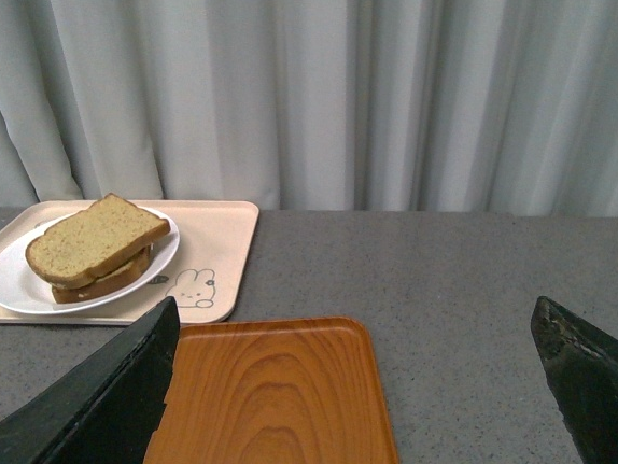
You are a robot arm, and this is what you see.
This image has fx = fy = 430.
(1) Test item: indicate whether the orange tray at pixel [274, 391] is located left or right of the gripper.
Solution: left
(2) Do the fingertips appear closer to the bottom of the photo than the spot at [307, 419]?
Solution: no
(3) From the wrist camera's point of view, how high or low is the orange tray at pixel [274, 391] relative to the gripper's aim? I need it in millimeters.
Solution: down by 282
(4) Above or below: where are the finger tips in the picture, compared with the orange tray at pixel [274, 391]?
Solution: above
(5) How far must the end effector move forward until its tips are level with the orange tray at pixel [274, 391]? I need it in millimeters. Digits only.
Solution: 189
